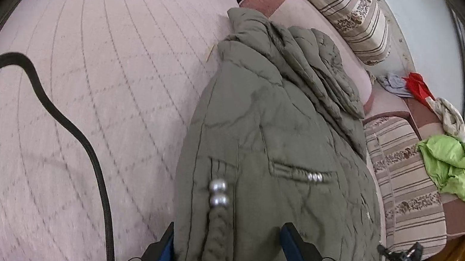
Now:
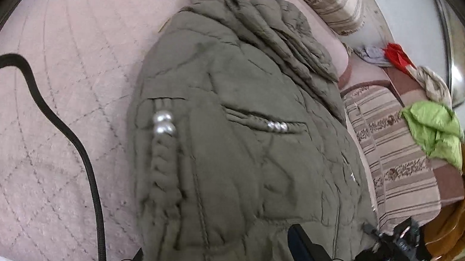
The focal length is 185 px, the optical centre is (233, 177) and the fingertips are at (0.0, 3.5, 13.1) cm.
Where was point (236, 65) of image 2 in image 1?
[284, 114]
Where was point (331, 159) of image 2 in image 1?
[352, 202]
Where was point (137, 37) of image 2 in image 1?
[186, 67]
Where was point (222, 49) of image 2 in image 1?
[272, 96]
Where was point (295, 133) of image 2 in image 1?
[327, 183]
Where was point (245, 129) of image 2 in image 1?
[289, 183]
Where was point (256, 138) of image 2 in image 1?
[297, 189]
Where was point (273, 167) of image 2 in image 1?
[308, 216]
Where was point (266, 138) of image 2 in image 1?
[305, 189]
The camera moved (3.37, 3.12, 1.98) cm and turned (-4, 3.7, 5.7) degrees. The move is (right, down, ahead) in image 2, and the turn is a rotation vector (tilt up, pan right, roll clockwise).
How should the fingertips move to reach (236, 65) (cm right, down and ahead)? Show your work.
Same point in image 1: (284, 114)
Lens distortion: too large to triangulate
Depth by eye: about 17.5 cm
Right of the camera: about 0.4 cm
Down from the camera: about -12.3 cm
From the fingertips = (right, down, depth) - fingertips = (0.4, -12.3, 17.5) - (0.0, 3.5, 13.1) = (0.4, -15.8, 4.4) cm
If I closed now, would that point be between the fingertips? no
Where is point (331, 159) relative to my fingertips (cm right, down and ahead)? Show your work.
Same point in image 1: (352, 202)
Lens distortion: too large to triangulate
Depth by eye: about 26.4 cm
Right of the camera: about 15.5 cm
Down from the camera: about -2.8 cm
From the fingertips = (right, down, depth) - fingertips = (15.5, -2.8, 26.4) - (0.0, 3.5, 13.1) = (15.5, -6.3, 13.3) cm
If I closed now, would that point be between the fingertips? no
